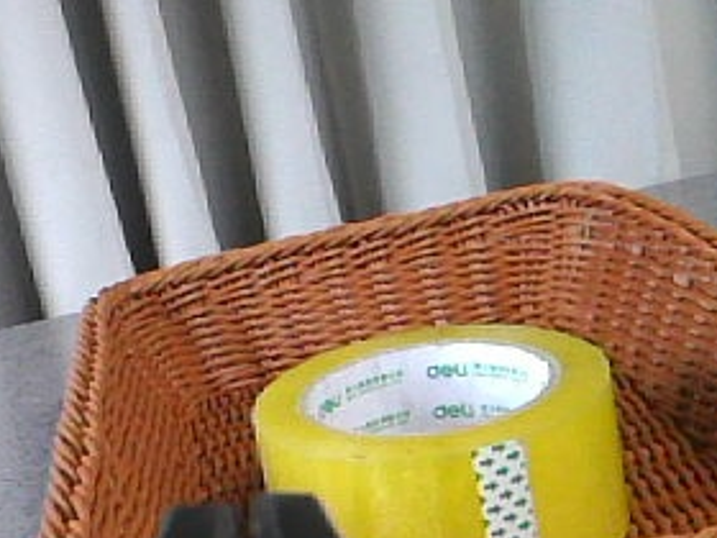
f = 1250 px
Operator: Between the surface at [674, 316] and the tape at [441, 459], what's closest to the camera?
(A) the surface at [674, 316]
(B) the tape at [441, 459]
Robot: B
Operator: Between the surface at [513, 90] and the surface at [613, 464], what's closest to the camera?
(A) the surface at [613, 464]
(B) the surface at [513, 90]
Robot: A
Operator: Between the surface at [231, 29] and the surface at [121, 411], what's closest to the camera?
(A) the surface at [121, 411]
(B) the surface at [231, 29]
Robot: A
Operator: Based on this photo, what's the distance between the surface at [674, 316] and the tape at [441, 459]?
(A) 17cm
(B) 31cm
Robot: A
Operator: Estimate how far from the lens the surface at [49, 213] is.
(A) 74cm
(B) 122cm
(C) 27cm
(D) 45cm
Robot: A
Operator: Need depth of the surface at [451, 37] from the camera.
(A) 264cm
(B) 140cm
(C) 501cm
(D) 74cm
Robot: D
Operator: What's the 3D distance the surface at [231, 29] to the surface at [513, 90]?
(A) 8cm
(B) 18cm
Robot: B
